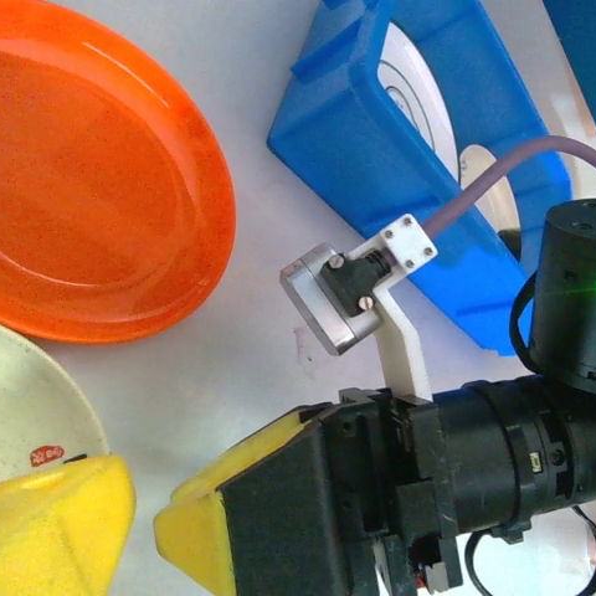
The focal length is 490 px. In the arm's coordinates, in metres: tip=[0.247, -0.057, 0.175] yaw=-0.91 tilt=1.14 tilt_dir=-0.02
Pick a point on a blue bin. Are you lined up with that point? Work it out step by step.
Blue bin: at (342, 133)
Spot straight below the gripper: (40, 475)
Gap right in the picture ≈ 0.106 m
Gap up in the picture ≈ 0.192 m
Picture right, in the arm's axes = (cos(yaw), sin(yaw)) = (cos(-0.91), sin(-0.91)) = (0.614, -0.790)
Picture up, in the arm's axes = (-sin(yaw), cos(yaw)) = (0.790, 0.614)
Move = gap right * picture right + gap up * picture up = 0.106 * (0.614, -0.790) + 0.192 * (0.790, 0.614) = (0.217, 0.034) m
Goal = tip + move = (0.247, -0.057) + (0.217, 0.034) = (0.464, -0.023) m
Length of the move = sqrt(0.217^2 + 0.034^2) = 0.220 m
Lined up (within 0.02 m)? 0.220 >= 0.02, so no
